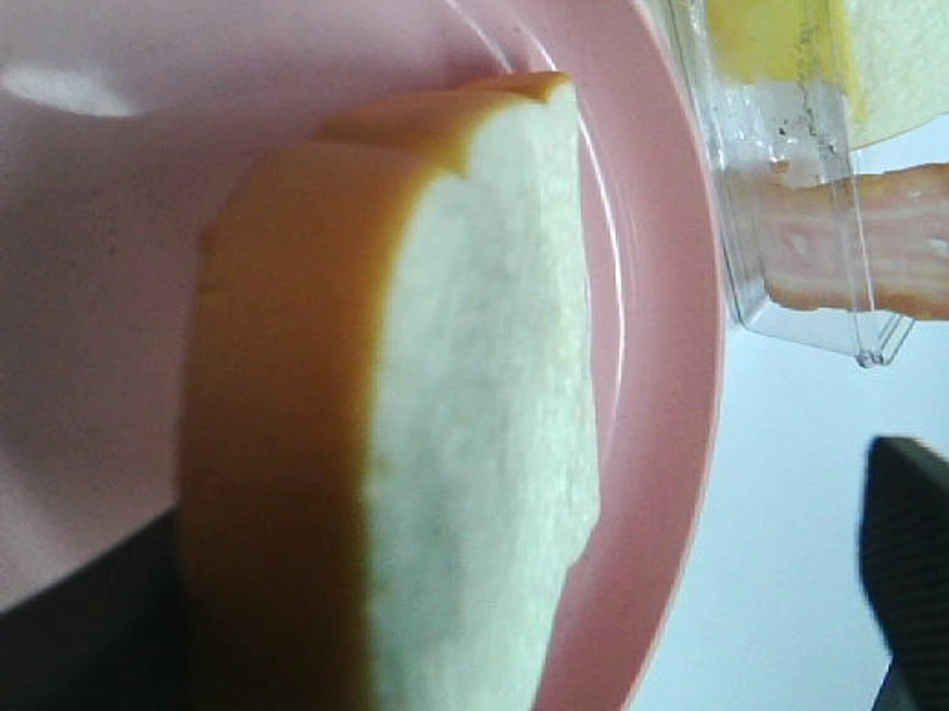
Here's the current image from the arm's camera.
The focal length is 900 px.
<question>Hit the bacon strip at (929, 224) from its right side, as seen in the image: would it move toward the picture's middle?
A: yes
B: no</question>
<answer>A</answer>
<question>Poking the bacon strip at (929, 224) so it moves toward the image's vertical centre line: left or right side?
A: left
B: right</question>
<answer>B</answer>
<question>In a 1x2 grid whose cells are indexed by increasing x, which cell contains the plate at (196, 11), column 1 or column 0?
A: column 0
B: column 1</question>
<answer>A</answer>
